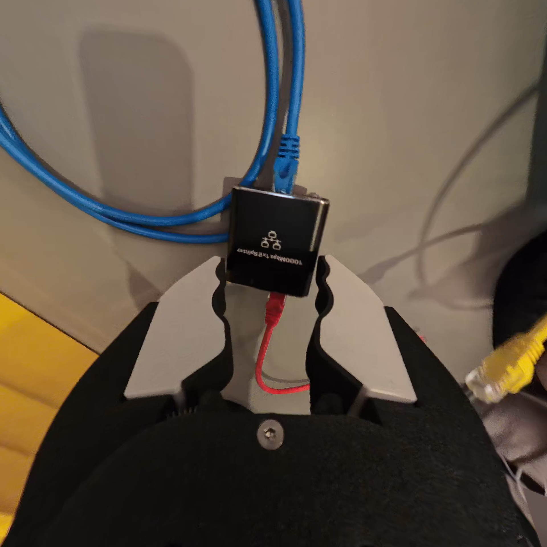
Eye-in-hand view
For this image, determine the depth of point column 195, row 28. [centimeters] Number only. 10.7
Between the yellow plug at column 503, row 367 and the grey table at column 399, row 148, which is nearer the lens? yellow plug
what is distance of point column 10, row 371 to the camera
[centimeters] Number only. 13.5
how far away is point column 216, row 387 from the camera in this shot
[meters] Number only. 0.074
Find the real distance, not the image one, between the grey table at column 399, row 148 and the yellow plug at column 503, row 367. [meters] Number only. 0.135
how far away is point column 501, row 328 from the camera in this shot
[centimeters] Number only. 24.3
